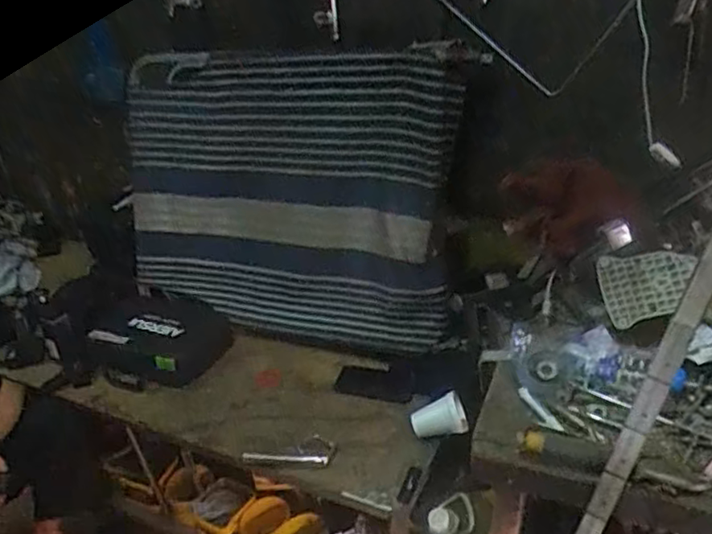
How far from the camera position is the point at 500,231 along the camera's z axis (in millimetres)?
1424

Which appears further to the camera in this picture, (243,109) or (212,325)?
(212,325)

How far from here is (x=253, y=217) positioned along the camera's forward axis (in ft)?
4.81

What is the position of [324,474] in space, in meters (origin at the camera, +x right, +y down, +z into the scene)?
(-0.059, 0.390, 1.189)

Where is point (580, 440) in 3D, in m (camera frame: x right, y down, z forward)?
(0.271, 0.209, 0.765)

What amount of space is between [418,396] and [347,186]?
1.536ft

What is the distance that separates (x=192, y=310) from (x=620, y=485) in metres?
1.12

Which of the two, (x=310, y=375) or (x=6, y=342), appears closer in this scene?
(x=310, y=375)

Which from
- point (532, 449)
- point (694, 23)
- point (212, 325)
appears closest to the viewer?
point (532, 449)

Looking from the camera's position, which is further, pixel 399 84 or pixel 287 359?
pixel 287 359

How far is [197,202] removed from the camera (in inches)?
58.56

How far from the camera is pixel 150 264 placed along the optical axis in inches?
60.86

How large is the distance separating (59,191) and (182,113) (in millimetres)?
672

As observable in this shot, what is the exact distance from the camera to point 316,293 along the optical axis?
4.779 feet

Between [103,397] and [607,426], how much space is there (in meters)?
1.03

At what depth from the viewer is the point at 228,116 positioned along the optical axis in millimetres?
1382

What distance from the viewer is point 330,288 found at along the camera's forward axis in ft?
4.71

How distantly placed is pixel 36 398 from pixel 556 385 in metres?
1.15

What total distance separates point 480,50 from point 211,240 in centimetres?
73.9

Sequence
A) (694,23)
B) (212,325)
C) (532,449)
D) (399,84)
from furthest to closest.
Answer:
(212,325) → (694,23) → (399,84) → (532,449)

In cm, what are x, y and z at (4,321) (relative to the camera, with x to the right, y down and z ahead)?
(-90.3, 13.9, 162.7)

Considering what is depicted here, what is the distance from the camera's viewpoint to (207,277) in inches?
60.84

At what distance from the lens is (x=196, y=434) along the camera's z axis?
1287 millimetres
